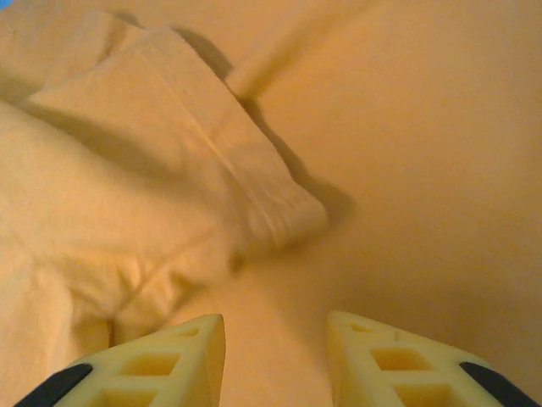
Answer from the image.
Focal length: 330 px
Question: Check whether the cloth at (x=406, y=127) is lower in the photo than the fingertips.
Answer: no

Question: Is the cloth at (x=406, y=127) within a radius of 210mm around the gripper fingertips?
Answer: yes

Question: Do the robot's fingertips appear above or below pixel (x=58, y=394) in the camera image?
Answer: above

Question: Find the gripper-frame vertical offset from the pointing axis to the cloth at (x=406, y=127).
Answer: up: 44mm

